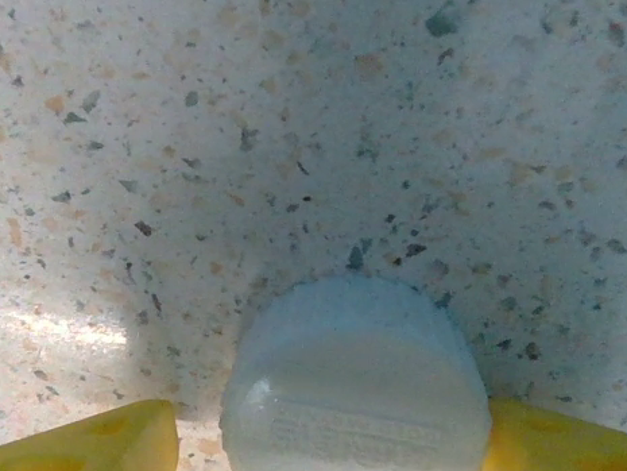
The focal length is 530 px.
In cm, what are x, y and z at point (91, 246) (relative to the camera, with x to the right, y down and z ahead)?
(-3.7, 0.2, 8.8)

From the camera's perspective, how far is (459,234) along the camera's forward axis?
8.2 cm

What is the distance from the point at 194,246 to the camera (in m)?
0.086

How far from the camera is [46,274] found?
90mm

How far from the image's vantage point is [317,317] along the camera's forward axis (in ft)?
0.253

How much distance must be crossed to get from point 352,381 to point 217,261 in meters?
0.029

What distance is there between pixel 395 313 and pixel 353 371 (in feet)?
0.034

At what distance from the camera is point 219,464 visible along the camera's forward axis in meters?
0.103

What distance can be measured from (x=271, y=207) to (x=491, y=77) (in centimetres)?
3.7

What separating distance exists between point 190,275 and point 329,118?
0.035m

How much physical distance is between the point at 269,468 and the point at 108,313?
38 mm

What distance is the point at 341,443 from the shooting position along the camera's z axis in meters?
0.079

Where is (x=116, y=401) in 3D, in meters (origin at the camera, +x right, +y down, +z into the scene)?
(-0.037, 0.031, 0.099)

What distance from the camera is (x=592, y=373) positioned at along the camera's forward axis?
9.0 cm

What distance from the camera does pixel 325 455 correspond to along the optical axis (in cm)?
7.9

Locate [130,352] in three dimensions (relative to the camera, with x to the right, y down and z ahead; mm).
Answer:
(-33, 21, 95)

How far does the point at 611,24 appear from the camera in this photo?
7.0 centimetres

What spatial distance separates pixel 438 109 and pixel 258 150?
0.089 feet
